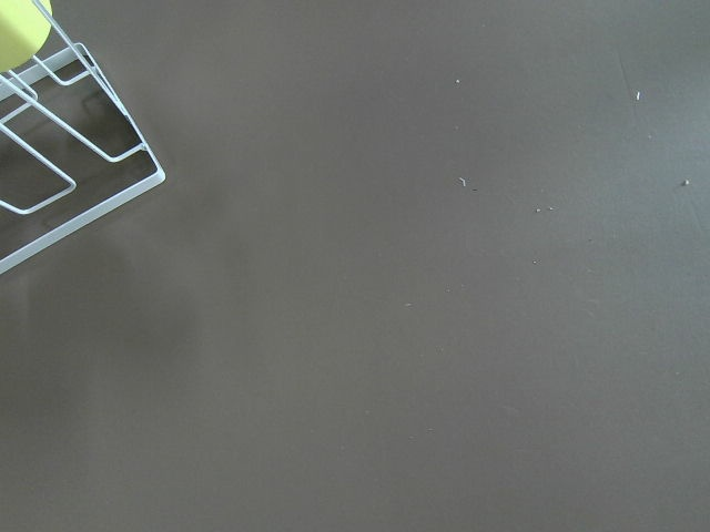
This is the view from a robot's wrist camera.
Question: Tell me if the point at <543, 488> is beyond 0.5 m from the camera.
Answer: no

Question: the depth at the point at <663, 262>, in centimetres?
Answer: I'd estimate 38.3 cm.

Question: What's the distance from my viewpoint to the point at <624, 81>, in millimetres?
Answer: Its depth is about 417 mm.

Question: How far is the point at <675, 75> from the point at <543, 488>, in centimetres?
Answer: That's roughly 34.3 cm.

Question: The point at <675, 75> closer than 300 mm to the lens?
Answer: no

